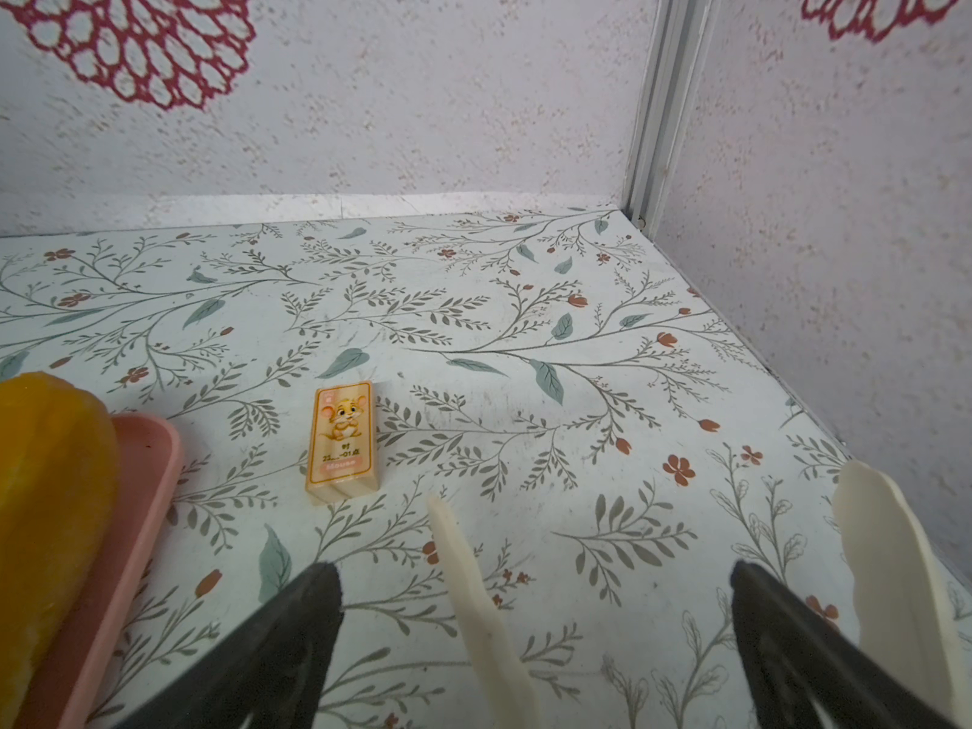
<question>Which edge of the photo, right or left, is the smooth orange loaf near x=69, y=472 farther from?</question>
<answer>Right</answer>
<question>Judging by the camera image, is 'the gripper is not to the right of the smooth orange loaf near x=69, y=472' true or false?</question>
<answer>False</answer>
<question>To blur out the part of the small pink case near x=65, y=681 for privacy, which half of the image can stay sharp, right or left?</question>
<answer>Right</answer>
